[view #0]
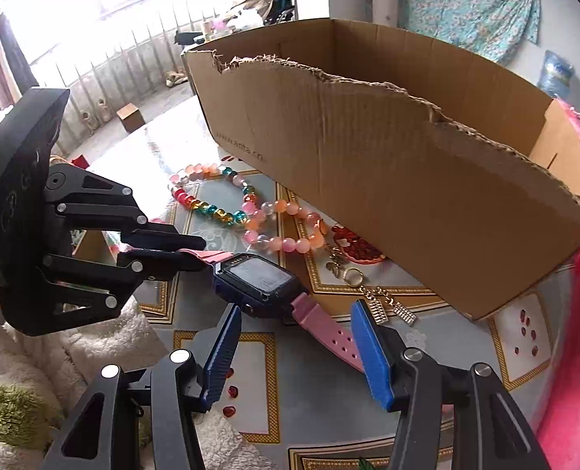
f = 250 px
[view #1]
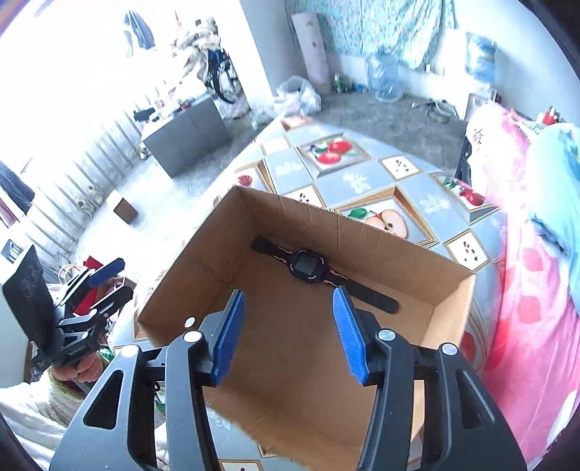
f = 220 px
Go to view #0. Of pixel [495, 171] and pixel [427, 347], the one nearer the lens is pixel [495, 171].
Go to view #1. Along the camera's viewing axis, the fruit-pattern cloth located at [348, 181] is 39.2 cm out.
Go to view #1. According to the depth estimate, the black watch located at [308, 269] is 30.1 cm from the camera.
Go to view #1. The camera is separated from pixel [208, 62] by 136.9 cm.
